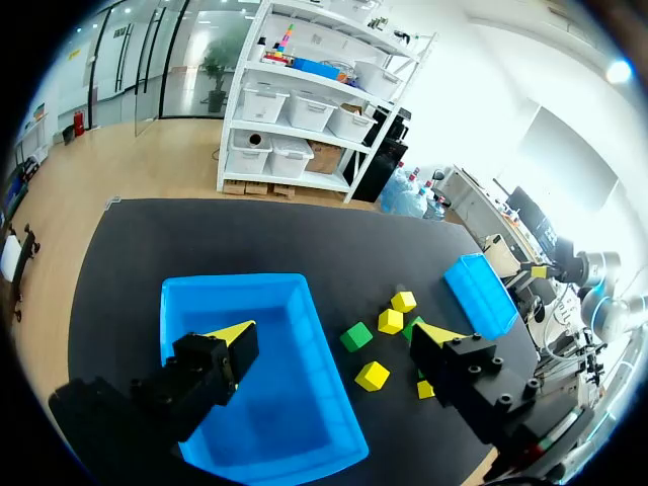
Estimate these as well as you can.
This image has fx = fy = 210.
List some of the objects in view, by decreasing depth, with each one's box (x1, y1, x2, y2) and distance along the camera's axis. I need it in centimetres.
- white metal shelf: [224, 164, 349, 193]; 176.6 cm
- large plastic water bottle: [393, 188, 427, 219]; 171.6 cm
- white plastic storage box: [268, 136, 314, 178]; 139.3 cm
- white plastic storage box: [328, 106, 377, 143]; 133.5 cm
- white plastic storage box: [227, 130, 272, 174]; 128.5 cm
- white metal shelf: [231, 107, 371, 154]; 117.9 cm
- white plastic storage box: [288, 90, 337, 132]; 117.0 cm
- white metal shelf: [246, 61, 393, 108]; 113.3 cm
- white plastic storage box: [354, 61, 402, 101]; 109.9 cm
- white plastic storage box: [242, 83, 290, 124]; 102.5 cm
- large blue plastic tray: [444, 254, 517, 340]; 39.3 cm
- yellow cube: [391, 292, 416, 313]; 34.9 cm
- yellow cube: [378, 309, 403, 335]; 30.9 cm
- green cube: [340, 322, 373, 352]; 27.5 cm
- yellow cube: [417, 381, 435, 399]; 25.3 cm
- yellow cube: [354, 361, 390, 392]; 23.8 cm

